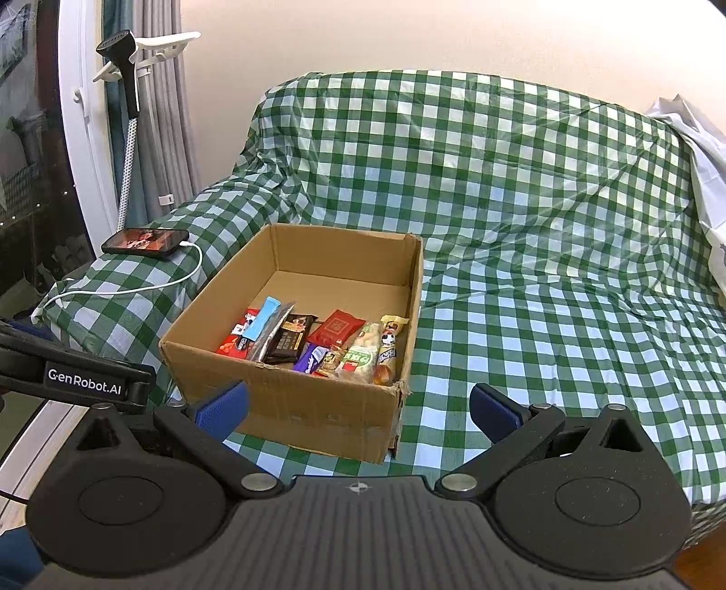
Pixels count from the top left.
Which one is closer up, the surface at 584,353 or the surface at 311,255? the surface at 584,353
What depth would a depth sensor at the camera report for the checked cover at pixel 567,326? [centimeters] 54.7 cm
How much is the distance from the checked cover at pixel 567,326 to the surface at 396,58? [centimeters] 79.6 cm
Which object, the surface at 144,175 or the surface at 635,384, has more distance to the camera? the surface at 144,175
